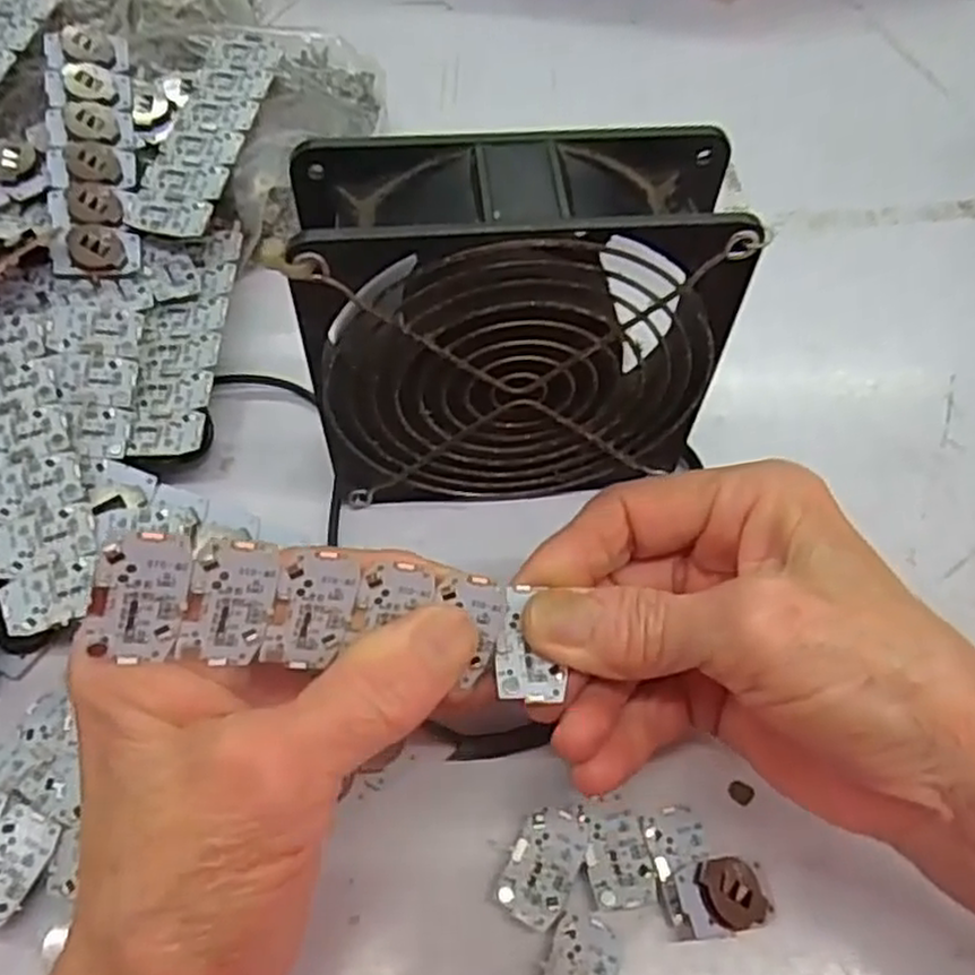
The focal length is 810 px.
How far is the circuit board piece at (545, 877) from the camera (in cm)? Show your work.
Edge pixels: (569, 813), (519, 921)
Physical span: about 3.3 cm
Span in pixels = sqrt((569 - 519)^2 + (921 - 813)^2) = 119 px
Distance = focal length * physical span / span in pixels = 810 * 3.3 / 119 = 22.5 cm
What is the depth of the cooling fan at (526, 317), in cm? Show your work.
Edge pixels: (287, 254), (759, 254)
Physical span: about 14.6 cm
Span in pixels = 759 - 287 = 472 px
Distance = focal length * physical span / span in pixels = 810 * 14.6 / 472 = 25.1 cm
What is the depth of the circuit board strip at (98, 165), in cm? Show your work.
Edge pixels: (88, 27), (95, 275)
Physical span: about 9.3 cm
Span in pixels = sqrt((95 - 88)^2 + (275 - 27)^2) = 248 px
Distance = focal length * physical span / span in pixels = 810 * 9.3 / 248 = 30.4 cm
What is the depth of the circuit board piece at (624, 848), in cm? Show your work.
Edge pixels: (609, 799), (629, 909)
Physical span: about 3.0 cm
Span in pixels = sqrt((629 - 609)^2 + (909 - 799)^2) = 112 px
Distance = focal length * physical span / span in pixels = 810 * 3.0 / 112 = 21.7 cm
